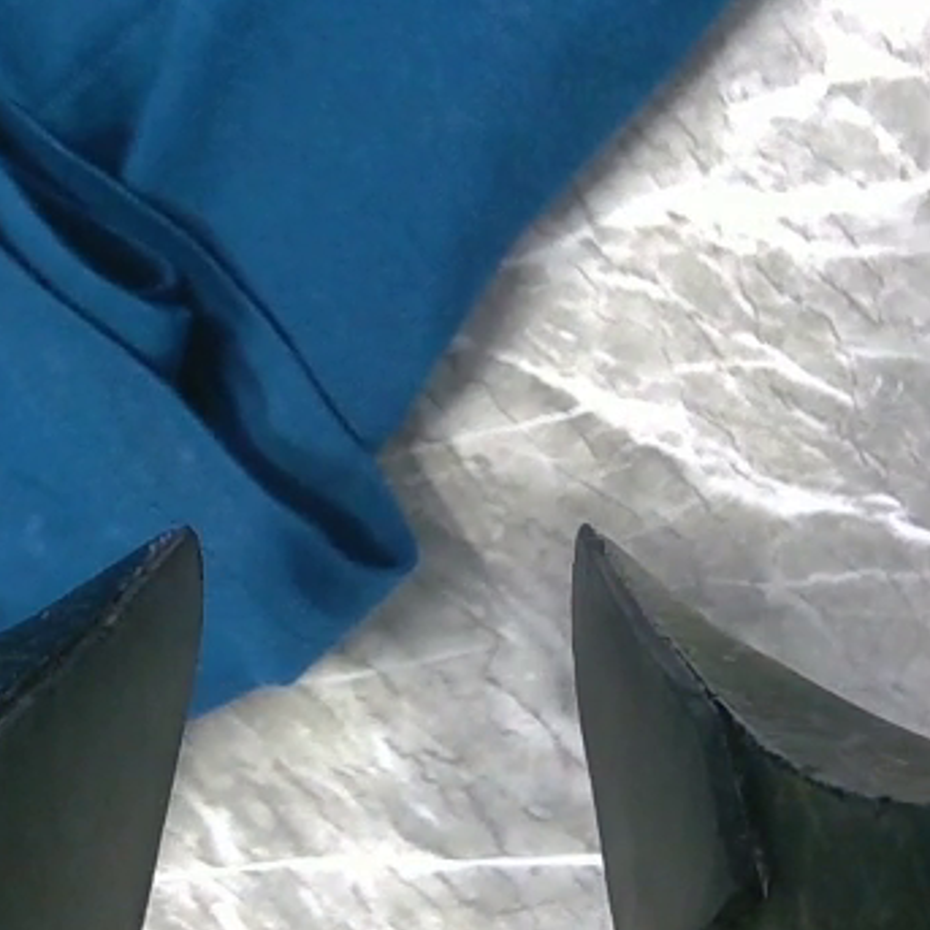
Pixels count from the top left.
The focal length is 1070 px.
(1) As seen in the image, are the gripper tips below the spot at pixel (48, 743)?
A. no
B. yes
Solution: A.
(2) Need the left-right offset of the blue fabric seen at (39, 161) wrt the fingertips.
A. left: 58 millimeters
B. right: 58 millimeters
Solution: A.
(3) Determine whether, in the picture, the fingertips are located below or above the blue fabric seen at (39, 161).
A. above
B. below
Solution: B.
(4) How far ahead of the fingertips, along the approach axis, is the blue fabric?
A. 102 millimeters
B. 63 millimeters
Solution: B.
